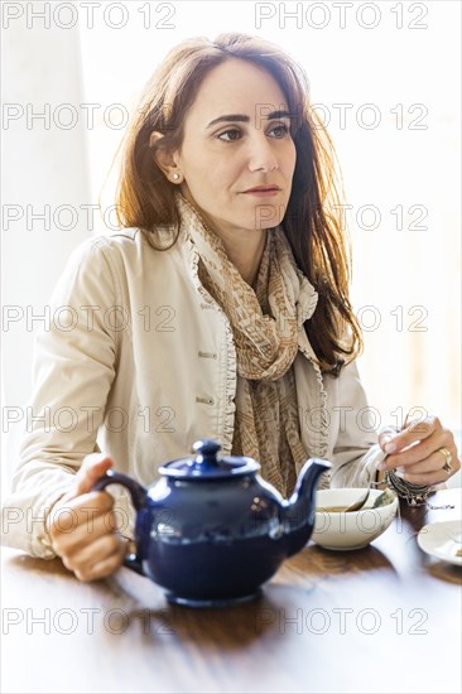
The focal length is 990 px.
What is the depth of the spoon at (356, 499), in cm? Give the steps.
Opposite edges: (315, 501), (396, 497)
Real span across the line of sight ≈ 10.3 cm
Apparent span = √((396 − 315)² + (501 − 497)²) = 81 px
Distance from the camera = focal length × real span ÷ apparent span = 990 × 10.3 ÷ 81 = 125.9 cm
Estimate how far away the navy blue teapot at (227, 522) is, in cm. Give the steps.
Opposite edges: (94, 486), (317, 486)
Real span across the line of sight ≈ 21.8 cm
Apparent span = 317 − 94 = 223 px
Distance from the camera = focal length × real span ÷ apparent span = 990 × 21.8 ÷ 223 = 96.8 cm
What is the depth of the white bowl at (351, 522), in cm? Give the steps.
Opposite edges: (315, 515), (396, 515)
Real span across the line of sight ≈ 9.5 cm
Apparent span = 396 − 315 = 81 px
Distance from the camera = focal length × real span ÷ apparent span = 990 × 9.5 ÷ 81 = 116.1 cm
